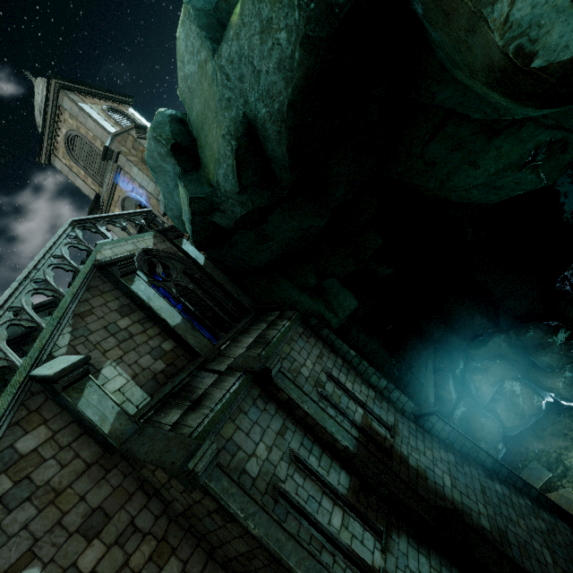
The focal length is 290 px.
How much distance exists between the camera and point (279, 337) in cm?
991

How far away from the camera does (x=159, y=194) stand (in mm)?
16031

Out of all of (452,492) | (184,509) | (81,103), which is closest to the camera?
(184,509)

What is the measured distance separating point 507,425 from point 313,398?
14.0m

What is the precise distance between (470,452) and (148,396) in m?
11.8

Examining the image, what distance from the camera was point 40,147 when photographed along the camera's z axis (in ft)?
62.1

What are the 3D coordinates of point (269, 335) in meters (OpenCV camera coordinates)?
(-0.57, 1.67, 9.82)

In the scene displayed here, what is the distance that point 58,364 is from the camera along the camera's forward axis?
620 centimetres

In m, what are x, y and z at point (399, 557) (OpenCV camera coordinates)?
(2.77, 6.61, 7.00)

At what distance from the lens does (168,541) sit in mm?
5656

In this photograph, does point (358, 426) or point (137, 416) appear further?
point (358, 426)

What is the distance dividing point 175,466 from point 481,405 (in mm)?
18212

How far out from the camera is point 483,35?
3402 millimetres

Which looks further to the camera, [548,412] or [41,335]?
[548,412]

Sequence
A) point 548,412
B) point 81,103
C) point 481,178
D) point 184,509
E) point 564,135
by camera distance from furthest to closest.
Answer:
1. point 81,103
2. point 548,412
3. point 481,178
4. point 564,135
5. point 184,509

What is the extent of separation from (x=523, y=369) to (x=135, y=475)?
2021 cm

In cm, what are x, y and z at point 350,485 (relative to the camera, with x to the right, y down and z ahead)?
(170, 530, 762)

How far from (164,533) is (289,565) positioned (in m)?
2.56

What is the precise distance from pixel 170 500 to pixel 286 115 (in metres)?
8.05

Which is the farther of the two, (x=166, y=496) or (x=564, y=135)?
(x=564, y=135)

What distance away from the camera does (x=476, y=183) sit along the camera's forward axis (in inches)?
336

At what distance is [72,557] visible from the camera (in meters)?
4.85

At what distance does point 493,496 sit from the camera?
397 inches
